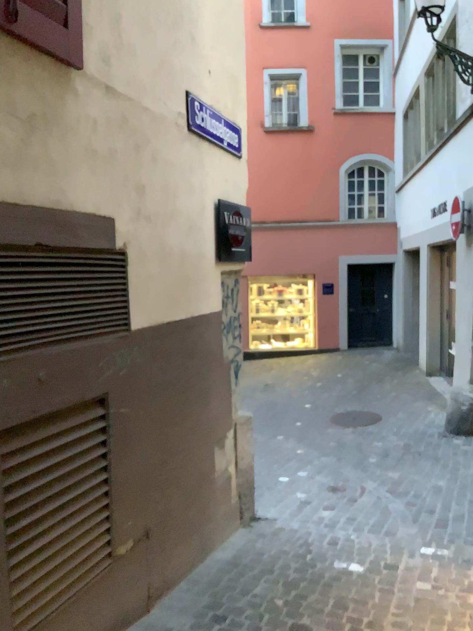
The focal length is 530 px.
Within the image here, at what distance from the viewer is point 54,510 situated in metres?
2.00

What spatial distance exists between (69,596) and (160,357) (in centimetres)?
113

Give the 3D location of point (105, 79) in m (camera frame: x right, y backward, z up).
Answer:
(-0.56, -2.27, 0.99)

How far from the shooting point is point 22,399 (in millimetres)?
1842

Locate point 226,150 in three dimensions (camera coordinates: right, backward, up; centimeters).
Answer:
(-6, -361, 108)

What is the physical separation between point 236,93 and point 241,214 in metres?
0.87

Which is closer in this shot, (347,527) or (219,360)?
(219,360)

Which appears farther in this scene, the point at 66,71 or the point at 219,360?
the point at 219,360

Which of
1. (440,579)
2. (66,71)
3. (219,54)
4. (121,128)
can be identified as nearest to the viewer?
(66,71)

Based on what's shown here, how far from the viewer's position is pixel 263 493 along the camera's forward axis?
14.8 feet

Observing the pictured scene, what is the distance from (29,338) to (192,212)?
147 cm

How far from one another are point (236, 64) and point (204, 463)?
275 centimetres

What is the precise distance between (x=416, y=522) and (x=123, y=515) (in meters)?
2.52

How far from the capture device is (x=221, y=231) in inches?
137

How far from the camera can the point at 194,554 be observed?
316 cm

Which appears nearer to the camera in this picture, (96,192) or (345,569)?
(96,192)

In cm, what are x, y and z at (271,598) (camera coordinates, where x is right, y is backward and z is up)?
(19, -278, -153)

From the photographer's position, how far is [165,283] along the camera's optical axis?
2.77 meters

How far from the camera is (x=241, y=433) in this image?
13.2 ft

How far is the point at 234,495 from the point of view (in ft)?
12.5

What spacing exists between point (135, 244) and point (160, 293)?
0.33 metres

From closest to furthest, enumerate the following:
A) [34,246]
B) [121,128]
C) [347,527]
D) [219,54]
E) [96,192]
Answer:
[34,246], [96,192], [121,128], [219,54], [347,527]

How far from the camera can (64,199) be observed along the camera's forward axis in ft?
6.59
